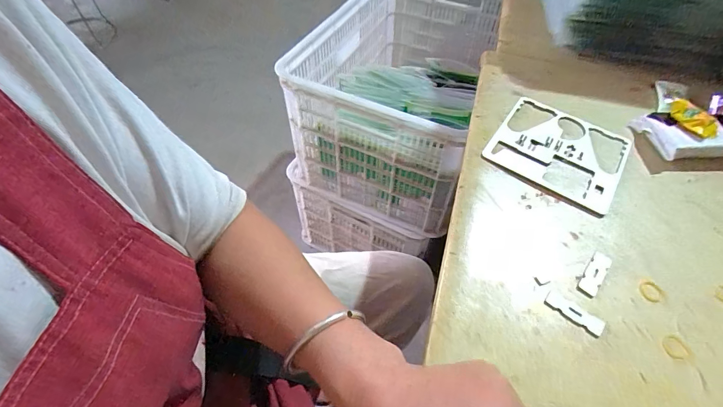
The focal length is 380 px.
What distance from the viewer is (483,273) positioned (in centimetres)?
35.2

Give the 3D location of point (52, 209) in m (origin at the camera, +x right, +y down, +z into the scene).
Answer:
(-0.150, 0.003, 0.183)

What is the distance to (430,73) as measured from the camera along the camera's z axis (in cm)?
101.9

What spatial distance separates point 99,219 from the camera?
201 mm

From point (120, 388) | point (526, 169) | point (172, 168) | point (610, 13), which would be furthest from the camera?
point (610, 13)

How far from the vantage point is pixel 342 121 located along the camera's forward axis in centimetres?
73.6

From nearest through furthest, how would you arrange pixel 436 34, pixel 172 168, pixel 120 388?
pixel 120 388, pixel 172 168, pixel 436 34

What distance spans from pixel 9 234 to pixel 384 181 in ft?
2.255

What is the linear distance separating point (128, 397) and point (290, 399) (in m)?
0.252

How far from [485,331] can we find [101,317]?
27.5 cm

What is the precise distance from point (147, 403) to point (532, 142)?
454 mm

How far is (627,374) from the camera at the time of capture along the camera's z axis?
0.304 meters

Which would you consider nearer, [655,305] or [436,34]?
[655,305]

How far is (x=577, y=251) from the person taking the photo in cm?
37.4

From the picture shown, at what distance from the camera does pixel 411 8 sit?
1.102 metres

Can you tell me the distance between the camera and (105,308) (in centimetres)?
20.6

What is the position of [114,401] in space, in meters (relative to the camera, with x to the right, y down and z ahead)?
(-0.136, 0.109, 0.207)

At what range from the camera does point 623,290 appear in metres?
0.350

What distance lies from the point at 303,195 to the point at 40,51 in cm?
82.0

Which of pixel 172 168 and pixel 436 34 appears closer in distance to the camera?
pixel 172 168

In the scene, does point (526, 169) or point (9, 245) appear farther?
point (526, 169)

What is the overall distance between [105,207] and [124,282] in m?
0.045

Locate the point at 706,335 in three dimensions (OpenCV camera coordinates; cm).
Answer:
(29.9, 11.4, 32.6)
